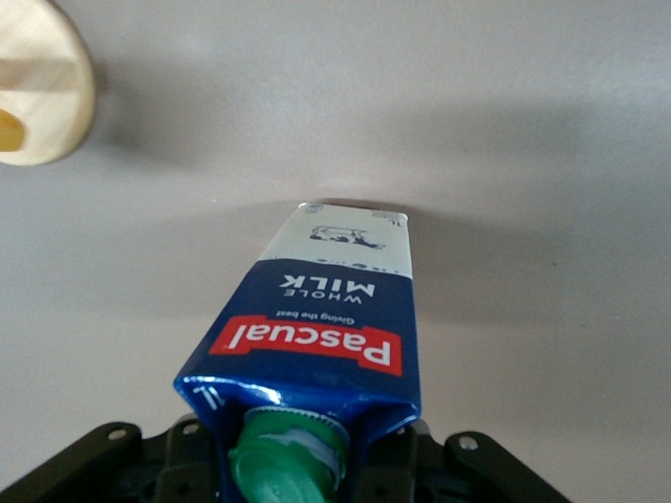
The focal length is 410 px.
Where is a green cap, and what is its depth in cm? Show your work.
Pixel: (287, 458)
Opposite edges: (229, 455), (346, 455)
Span in the image = 346 − 229 = 117 px
Physical span ≈ 3.0 cm
Distance = focal length × physical span ÷ span in the image = 410 × 3.0 ÷ 117 = 10.5 cm
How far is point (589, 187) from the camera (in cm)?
28.6
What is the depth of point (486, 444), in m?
0.107
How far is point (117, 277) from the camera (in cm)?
35.1
